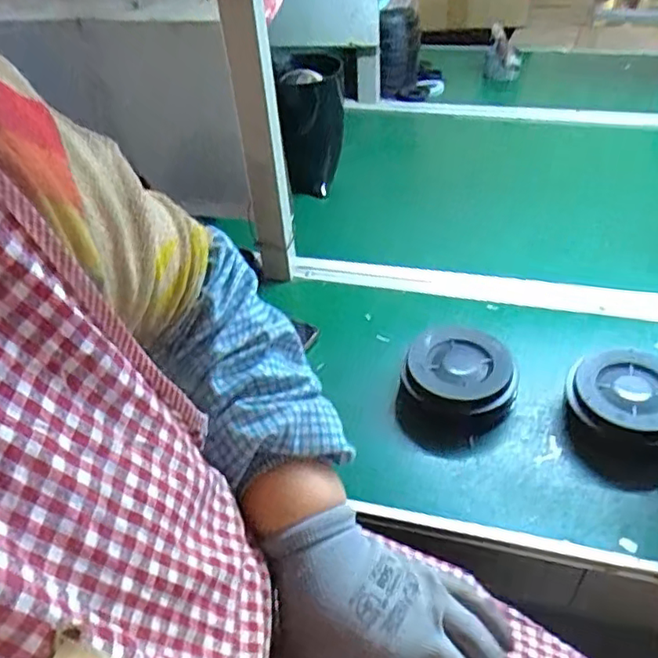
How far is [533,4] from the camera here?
196.6cm

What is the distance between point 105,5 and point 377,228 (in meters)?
0.812

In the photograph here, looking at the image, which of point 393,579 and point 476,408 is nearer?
point 393,579

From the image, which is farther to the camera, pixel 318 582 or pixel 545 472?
pixel 545 472

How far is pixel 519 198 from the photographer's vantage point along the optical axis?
4.071 ft

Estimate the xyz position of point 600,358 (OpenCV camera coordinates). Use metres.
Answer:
(0.291, 0.031, 0.669)

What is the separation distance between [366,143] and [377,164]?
51 mm

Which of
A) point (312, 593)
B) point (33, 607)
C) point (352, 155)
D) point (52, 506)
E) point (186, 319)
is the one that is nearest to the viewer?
point (33, 607)

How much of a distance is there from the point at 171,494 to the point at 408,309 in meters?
0.555

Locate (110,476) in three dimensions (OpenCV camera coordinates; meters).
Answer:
(-0.089, 0.060, 0.254)

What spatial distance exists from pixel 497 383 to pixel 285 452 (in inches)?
14.09

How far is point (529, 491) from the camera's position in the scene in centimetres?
60.1

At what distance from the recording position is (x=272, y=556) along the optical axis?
0.359 meters

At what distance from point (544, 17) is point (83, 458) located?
2183 millimetres

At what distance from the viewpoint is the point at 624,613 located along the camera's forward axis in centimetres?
64.9

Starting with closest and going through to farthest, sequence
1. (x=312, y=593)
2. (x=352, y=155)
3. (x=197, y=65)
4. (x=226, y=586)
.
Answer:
1. (x=226, y=586)
2. (x=312, y=593)
3. (x=197, y=65)
4. (x=352, y=155)

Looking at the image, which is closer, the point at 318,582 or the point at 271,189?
the point at 318,582

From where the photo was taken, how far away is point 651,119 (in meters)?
1.134

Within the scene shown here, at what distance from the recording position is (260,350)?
39.9cm

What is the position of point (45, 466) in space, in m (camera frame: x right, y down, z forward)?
(-0.105, 0.051, 0.231)

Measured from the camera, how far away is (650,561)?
53.7cm

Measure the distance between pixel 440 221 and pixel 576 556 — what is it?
954 millimetres

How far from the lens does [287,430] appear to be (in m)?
0.365
